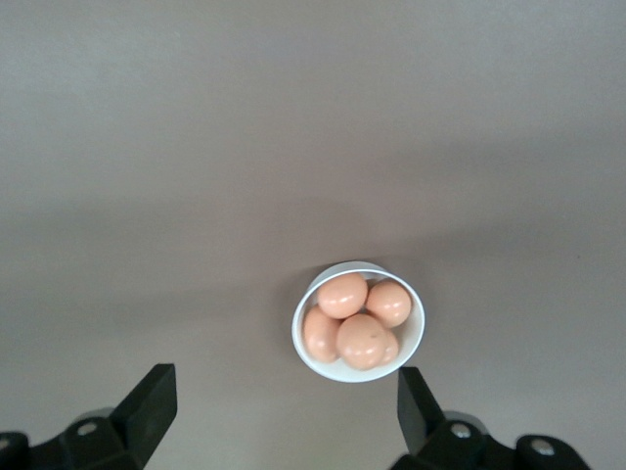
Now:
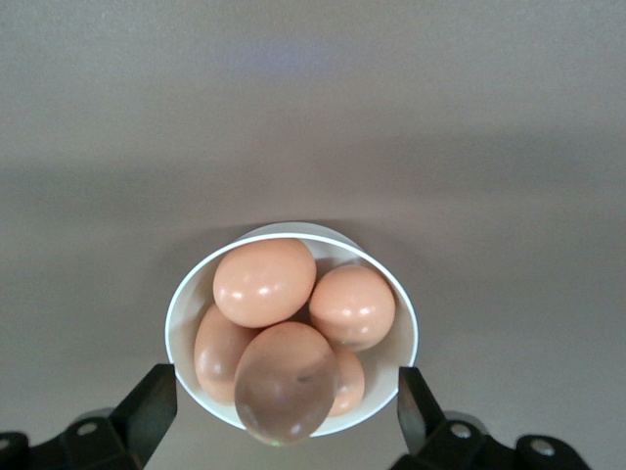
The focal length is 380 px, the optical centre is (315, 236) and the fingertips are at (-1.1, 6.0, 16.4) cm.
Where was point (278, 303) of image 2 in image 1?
[351, 305]
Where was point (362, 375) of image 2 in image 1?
[396, 343]
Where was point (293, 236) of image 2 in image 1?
[357, 270]
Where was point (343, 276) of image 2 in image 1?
[382, 287]
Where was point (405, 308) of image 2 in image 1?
[416, 303]
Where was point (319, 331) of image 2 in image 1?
[373, 317]
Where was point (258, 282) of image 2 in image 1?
[342, 295]
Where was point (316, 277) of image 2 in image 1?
[368, 290]
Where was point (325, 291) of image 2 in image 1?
[373, 296]
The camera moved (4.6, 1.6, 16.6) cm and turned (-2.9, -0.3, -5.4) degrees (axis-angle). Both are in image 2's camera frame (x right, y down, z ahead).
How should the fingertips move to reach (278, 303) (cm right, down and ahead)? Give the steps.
Match in image 1: (351, 305)
Lens distortion: small
Without the rotation = (351, 305) rotated by (2.9, 0.3, 5.4) degrees = (347, 288)
Parallax in x = 347 - 278 = 69 px
Pixels from centre = 347 - 315 = 32 px
Depth = (focal length · move right - pixels from centre · move ahead) / parallax = (380 · 4.6 - 32 · 16.6) / 69 = (1748 - 531.2) / 69 = 1216.8 / 69 = 17.6 cm
Right of the camera = (x - centre x) · depth / focal length = (278 - 315) · 17.6 / 380 = -1.7 cm
Down from the camera = (y - centre y) · depth / focal length = (303 - 236) · 17.6 / 380 = 3.1 cm
Offset = (right, down, depth) - fingertips = (-1.7, 3.1, 17.6) - (-1.1, 6.0, 16.4) = (-0.6, -2.9, 1.2) cm
Would the fingertips close on that exact spot? no
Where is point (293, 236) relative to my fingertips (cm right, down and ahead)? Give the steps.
Match in image 1: (357, 270)
Lens distortion: small
Without the rotation = (357, 270) rotated by (2.9, 0.3, 5.4) degrees = (356, 255)
Parallax in x = 356 - 293 = 63 px
Pixels from centre = 356 - 315 = 41 px
Depth = (focal length · move right - pixels from centre · move ahead) / parallax = (380 · 4.6 - 41 · 16.6) / 63 = (1748 - 680.6) / 63 = 1067.4 / 63 = 16.9 cm
Right of the camera = (x - centre x) · depth / focal length = (293 - 315) · 16.9 / 380 = -1.0 cm
Down from the camera = (y - centre y) · depth / focal length = (236 - 236) · 16.9 / 380 = 0.0 cm
Offset = (right, down, depth) - fingertips = (-1.0, 0.0, 16.9) - (-1.1, 6.0, 16.4) = (0.1, -6.0, 0.5) cm
Would the fingertips close on that exact spot? no
